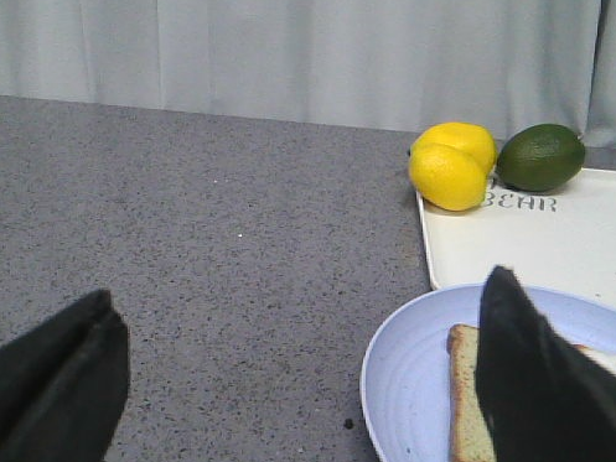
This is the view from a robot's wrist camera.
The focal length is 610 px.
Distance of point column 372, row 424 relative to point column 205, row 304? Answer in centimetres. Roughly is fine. I get 17 centimetres.
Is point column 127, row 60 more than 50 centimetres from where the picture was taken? Yes.
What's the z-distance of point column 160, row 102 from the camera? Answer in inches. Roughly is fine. 30 inches or so.
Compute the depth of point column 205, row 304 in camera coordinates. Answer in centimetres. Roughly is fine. 45 centimetres from the camera.
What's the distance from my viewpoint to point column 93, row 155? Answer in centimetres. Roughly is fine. Roughly 65 centimetres.
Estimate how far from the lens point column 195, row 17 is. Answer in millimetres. About 698 millimetres.
